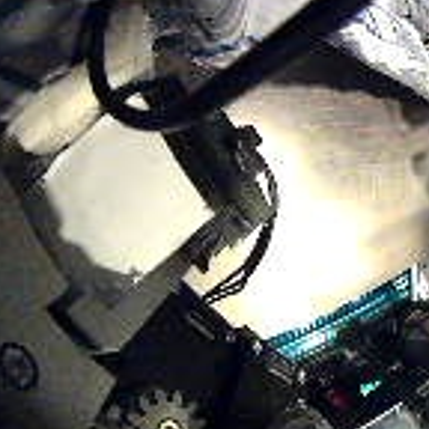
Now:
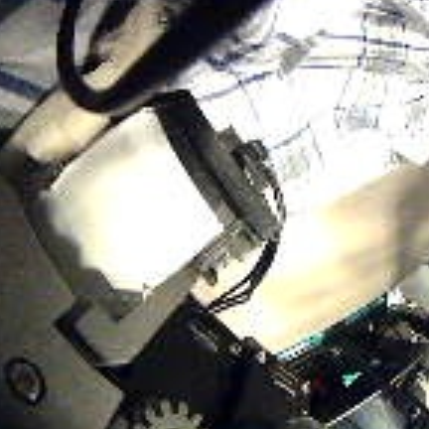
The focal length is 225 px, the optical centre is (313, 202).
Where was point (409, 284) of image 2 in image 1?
out of view
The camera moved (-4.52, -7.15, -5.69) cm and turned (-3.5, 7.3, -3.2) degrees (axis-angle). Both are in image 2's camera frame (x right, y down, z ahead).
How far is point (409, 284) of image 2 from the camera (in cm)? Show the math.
Match in image 1: out of view, so can't triangulate
Depth by eye ≈ 49.1 cm
